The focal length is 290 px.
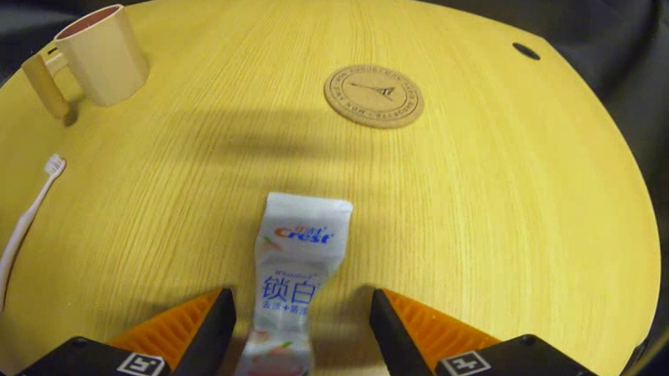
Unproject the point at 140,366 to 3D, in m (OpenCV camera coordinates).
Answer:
(-0.058, 0.067, 0.057)

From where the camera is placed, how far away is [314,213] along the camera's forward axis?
0.178 meters

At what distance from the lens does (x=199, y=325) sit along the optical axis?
102mm

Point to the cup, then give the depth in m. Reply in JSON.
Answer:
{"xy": [100, 56], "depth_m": 0.165}

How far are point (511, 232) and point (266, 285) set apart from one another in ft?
0.592

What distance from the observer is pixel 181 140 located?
7.99 inches

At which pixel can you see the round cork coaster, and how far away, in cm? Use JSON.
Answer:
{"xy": [373, 96], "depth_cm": 24.5}

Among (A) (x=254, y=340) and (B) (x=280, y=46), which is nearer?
(A) (x=254, y=340)

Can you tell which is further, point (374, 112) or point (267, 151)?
point (374, 112)

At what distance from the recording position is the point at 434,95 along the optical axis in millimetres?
258

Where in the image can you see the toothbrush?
[13, 246]

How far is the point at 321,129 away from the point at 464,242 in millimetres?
145

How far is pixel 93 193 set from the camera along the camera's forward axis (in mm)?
168

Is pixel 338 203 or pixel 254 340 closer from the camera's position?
pixel 254 340

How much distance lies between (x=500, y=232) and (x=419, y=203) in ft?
0.235

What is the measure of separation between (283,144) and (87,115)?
22.6 centimetres

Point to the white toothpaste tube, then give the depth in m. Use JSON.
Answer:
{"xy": [284, 308], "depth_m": 0.144}

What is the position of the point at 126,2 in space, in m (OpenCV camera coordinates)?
(-0.443, -0.472, 0.371)

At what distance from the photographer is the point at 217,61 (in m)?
0.263

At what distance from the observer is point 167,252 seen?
0.156 m

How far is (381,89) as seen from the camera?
0.252 meters
